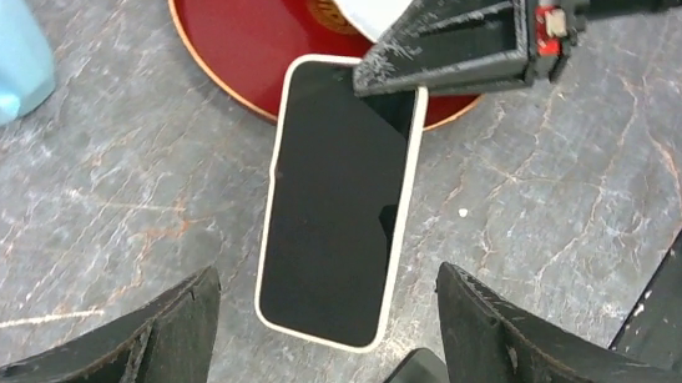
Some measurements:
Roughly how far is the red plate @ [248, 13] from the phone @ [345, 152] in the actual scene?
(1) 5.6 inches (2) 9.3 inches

2

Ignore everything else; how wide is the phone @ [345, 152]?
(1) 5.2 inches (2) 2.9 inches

2

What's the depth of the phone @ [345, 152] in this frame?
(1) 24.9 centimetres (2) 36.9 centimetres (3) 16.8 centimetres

1

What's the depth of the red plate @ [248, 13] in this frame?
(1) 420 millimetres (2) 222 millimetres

1

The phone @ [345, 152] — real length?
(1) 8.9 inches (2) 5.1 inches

2

